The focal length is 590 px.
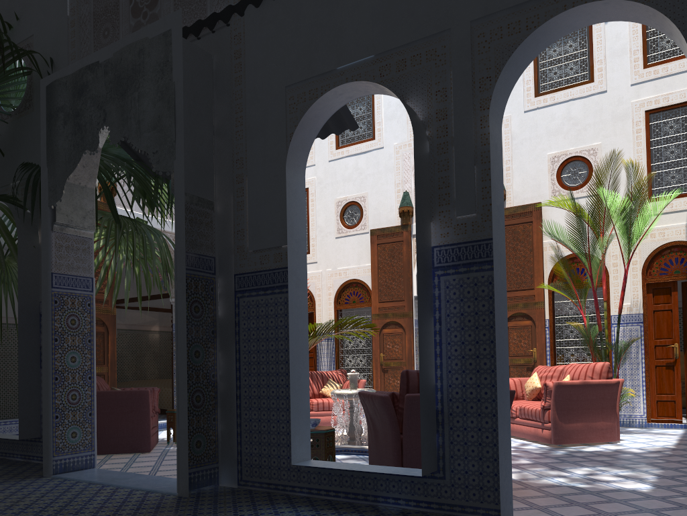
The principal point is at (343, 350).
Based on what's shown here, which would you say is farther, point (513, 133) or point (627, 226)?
point (513, 133)

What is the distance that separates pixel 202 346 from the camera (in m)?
3.05

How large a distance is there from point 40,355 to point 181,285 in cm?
178

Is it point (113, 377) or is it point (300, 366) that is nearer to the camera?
point (300, 366)

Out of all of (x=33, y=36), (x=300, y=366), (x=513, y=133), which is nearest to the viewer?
(x=300, y=366)

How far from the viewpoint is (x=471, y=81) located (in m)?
2.37

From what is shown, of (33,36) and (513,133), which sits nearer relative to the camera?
(33,36)

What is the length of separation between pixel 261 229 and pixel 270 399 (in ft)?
2.81

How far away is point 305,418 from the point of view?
9.06 ft

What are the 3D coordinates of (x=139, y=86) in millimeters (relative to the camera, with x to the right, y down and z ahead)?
(-1059, -1370, 3046)

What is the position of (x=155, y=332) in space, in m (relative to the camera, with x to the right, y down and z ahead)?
(-3.32, -0.32, 10.37)

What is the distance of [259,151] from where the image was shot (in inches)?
117

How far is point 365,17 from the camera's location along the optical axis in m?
2.64

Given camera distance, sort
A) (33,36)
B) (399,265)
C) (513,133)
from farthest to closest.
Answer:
(399,265) > (513,133) > (33,36)

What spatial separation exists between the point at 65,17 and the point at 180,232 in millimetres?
2212

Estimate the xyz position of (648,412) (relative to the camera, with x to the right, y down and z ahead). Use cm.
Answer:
(318, 65, 613)

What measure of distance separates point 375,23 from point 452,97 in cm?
55

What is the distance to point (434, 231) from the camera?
8.05ft

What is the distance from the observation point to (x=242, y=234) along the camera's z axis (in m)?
3.04

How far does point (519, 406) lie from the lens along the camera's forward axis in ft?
18.0

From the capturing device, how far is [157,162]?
298 centimetres

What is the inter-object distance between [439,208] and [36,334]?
3.01 meters

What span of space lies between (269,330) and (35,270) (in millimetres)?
2119
